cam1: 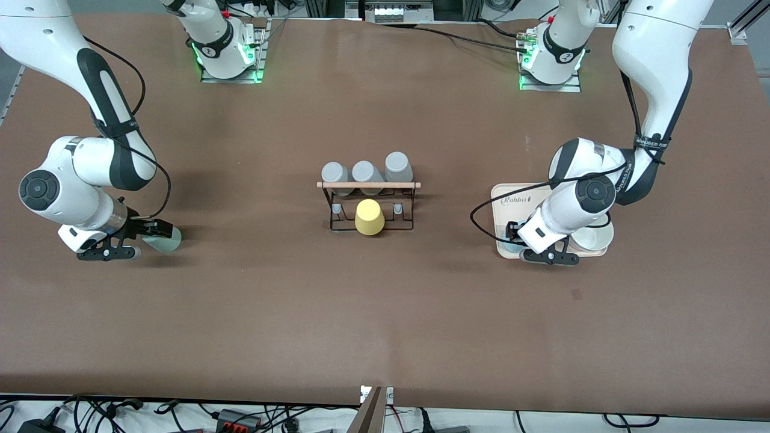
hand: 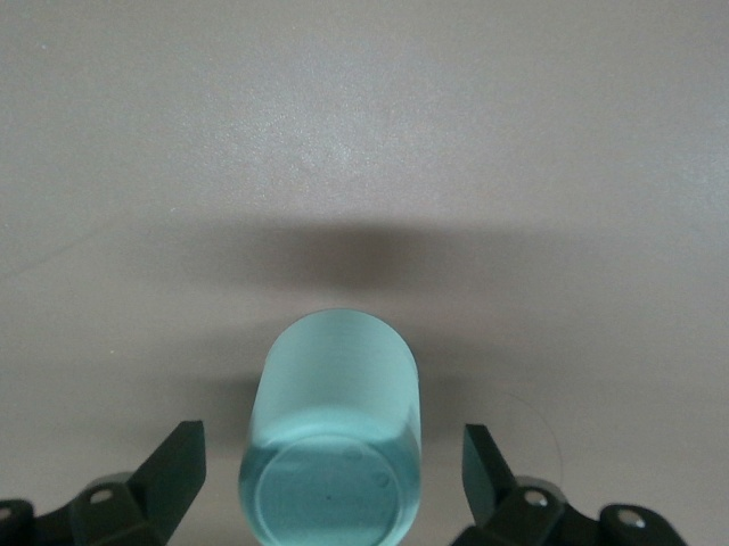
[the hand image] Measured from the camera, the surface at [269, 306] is 20 cm away.
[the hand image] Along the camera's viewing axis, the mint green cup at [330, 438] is 13 cm out.
